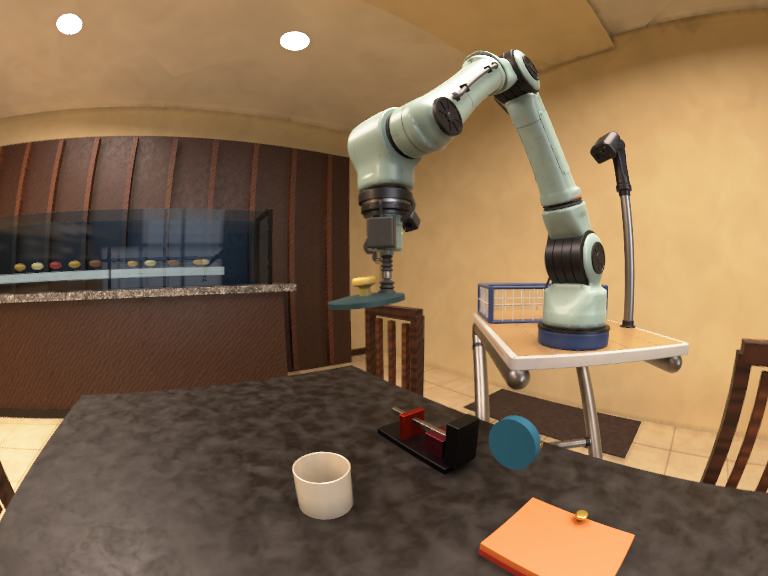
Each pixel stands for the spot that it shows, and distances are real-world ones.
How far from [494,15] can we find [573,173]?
1.433 m

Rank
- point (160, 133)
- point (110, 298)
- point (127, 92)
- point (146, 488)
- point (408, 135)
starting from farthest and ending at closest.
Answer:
point (160, 133) > point (127, 92) > point (110, 298) > point (146, 488) > point (408, 135)

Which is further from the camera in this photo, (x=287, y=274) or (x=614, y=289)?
(x=287, y=274)

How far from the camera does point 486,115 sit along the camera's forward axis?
2825mm

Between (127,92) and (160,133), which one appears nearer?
(127,92)

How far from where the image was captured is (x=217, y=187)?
2.939 metres

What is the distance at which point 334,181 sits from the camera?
3766 millimetres

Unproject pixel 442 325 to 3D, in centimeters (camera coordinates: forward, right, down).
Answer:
(353.6, 67.4, 43.2)

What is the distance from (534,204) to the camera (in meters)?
2.509

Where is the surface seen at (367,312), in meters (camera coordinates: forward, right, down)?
(1.816, -0.096, 0.143)

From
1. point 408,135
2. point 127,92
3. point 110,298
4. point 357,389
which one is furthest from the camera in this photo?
point 127,92

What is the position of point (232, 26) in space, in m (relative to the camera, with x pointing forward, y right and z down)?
(1.709, -1.245, -2.150)

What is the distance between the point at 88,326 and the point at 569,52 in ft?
15.207

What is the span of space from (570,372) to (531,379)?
0.411 m

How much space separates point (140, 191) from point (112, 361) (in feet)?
5.720

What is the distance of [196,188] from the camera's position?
110.35 inches

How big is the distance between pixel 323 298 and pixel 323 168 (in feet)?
5.336

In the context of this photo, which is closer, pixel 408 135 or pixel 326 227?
pixel 408 135

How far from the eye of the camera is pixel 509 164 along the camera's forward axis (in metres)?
2.681

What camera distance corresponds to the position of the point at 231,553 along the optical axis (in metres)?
0.275

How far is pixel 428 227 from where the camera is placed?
3.667 m

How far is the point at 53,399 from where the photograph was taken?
1.426 meters

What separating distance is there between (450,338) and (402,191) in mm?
3236
